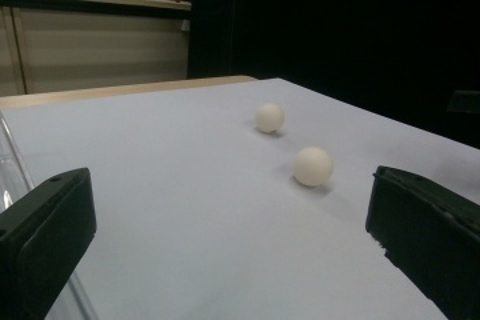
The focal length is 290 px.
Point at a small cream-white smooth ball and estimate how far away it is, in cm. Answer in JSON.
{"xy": [314, 162], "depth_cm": 27.9}
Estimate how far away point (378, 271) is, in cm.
21.2
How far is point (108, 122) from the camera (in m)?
0.363
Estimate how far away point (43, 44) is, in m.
1.321
